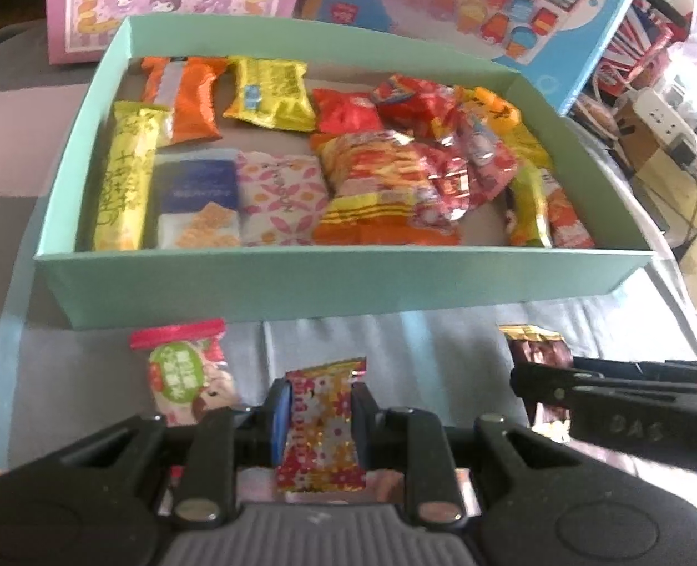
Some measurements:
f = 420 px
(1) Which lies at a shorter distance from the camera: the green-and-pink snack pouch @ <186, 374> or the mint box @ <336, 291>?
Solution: the green-and-pink snack pouch
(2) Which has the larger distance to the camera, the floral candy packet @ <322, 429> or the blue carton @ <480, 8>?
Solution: the blue carton
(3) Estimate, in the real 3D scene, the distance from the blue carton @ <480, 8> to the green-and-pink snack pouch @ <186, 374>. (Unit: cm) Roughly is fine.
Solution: 46 centimeters
